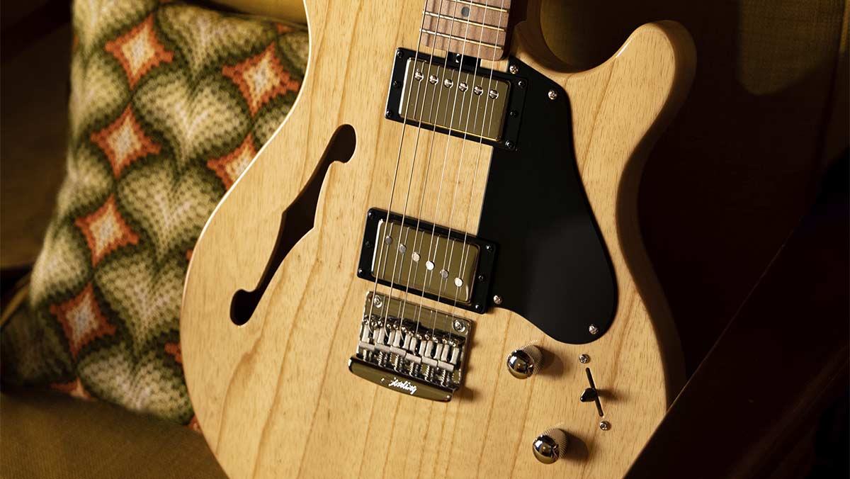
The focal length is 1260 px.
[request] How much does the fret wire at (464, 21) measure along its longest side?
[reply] 5.5 centimetres
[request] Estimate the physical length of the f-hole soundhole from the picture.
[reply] 16.4 centimetres
